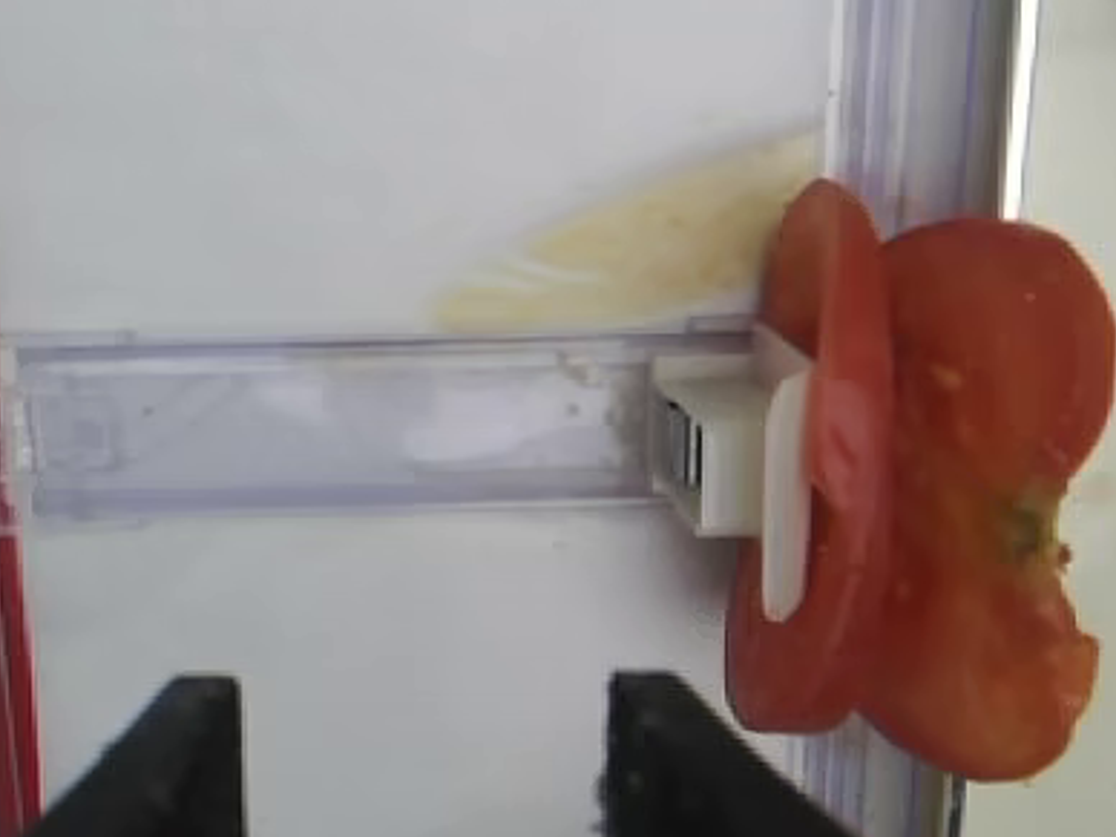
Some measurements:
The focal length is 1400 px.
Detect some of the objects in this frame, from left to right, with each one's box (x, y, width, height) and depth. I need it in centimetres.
- white plastic block: [647, 357, 124, 181]; 22.9 cm
- red tomato slice: [725, 181, 170, 550]; 21.9 cm
- red tomato slice: [860, 221, 256, 558]; 21.1 cm

